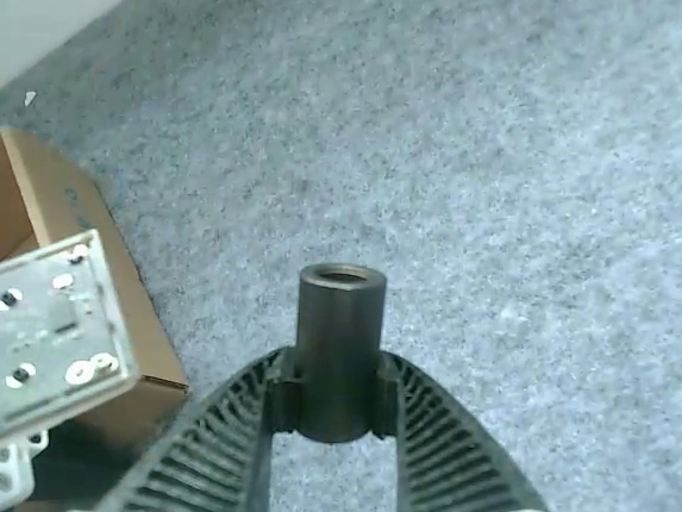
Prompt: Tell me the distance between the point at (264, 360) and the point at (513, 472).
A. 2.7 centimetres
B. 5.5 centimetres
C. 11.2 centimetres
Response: B

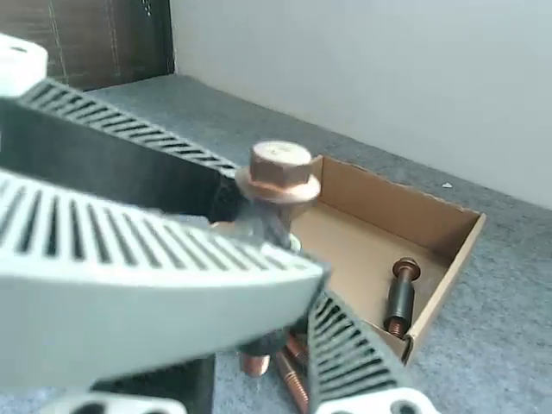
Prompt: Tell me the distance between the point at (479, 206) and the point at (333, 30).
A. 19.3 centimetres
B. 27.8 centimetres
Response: B

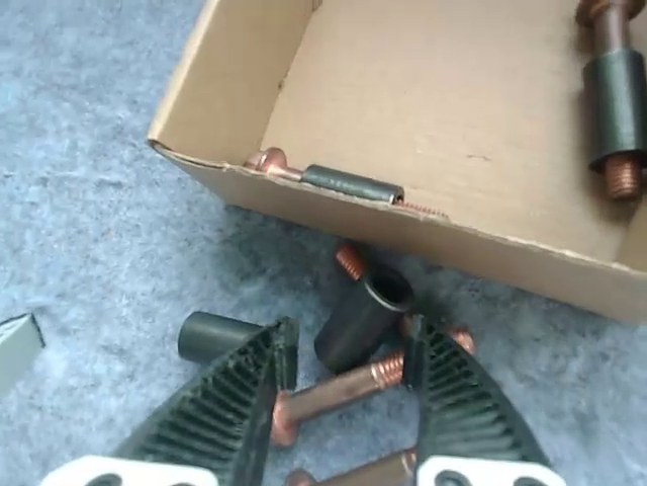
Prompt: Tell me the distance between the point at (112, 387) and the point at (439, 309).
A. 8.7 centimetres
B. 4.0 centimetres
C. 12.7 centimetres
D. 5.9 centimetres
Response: C

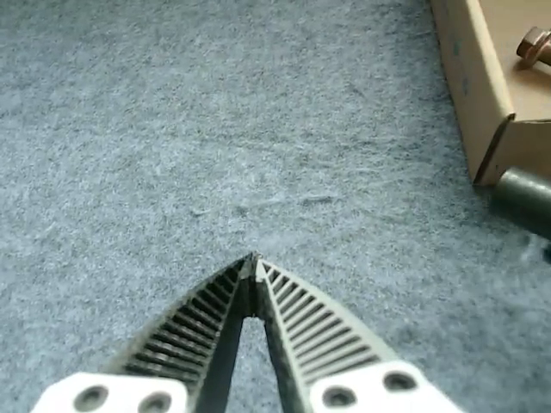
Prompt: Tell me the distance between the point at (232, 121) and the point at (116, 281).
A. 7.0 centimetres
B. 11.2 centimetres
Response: B

